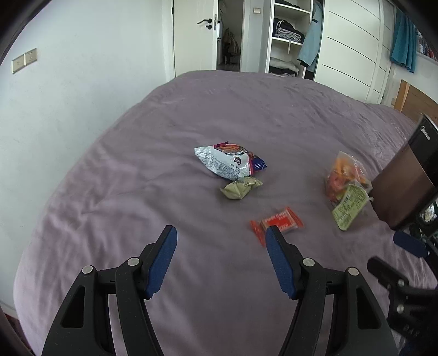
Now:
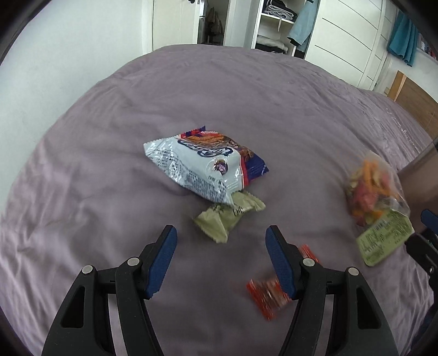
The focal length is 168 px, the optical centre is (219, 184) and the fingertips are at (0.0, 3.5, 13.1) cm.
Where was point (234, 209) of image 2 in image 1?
[244, 183]
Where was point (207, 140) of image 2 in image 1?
[230, 148]
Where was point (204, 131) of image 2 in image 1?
[228, 144]
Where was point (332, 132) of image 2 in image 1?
[320, 143]
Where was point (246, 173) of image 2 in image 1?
[252, 166]
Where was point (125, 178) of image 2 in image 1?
[179, 168]
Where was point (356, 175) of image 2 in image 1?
[331, 169]
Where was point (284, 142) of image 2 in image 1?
[279, 151]
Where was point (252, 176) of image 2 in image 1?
[256, 169]
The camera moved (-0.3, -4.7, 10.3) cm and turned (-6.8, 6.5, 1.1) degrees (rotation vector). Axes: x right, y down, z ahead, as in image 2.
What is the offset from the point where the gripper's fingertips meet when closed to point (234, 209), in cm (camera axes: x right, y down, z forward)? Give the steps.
Same point in image 1: (244, 183)
Lens distortion: small
Corrected for the turn = (244, 183) rotated by (6.8, -6.5, -1.1) degrees = (225, 163)
Disparity in y = 163 - 209 = -46 px
Pixels from centre = 163 - 184 = -21 px
Depth = (focal length × move down - pixels from centre × move ahead) / disparity = (168 × (-4.7) - (-21) × 10.3) / (-46) = (-789.6 - (-216.3)) / (-46) = -573.3 / (-46) = 12.5 cm
Right of the camera = (x - centre x) × depth / focal length = (234 - 219) × 12.5 / 168 = 1.1 cm
Down from the camera = (y - centre y) × depth / focal length = (209 - 184) × 12.5 / 168 = 1.9 cm
Offset = (right, down, depth) - fingertips = (1.1, 1.9, 12.5) - (0.0, 3.5, 13.1) = (1.1, -1.6, -0.6) cm
Would the fingertips close on that exact spot? maybe
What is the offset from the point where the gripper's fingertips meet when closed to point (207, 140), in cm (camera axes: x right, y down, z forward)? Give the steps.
Same point in image 1: (230, 148)
Lens distortion: small
Corrected for the turn = (230, 148) rotated by (6.8, -6.5, -1.1) degrees = (210, 126)
Disparity in y = 126 - 140 = -14 px
Pixels from centre = 126 - 184 = -58 px
Depth = (focal length × move down - pixels from centre × move ahead) / disparity = (168 × (-4.7) - (-58) × 10.3) / (-14) = (-789.6 - (-597.4)) / (-14) = -192.2 / (-14) = 13.7 cm
Right of the camera = (x - centre x) × depth / focal length = (207 - 219) × 13.7 / 168 = -1.0 cm
Down from the camera = (y - centre y) × depth / focal length = (140 - 184) × 13.7 / 168 = -3.6 cm
Offset = (right, down, depth) - fingertips = (-1.0, -3.6, 13.7) - (0.0, 3.5, 13.1) = (-1.0, -7.1, 0.6) cm
Would the fingertips close on that exact spot? no
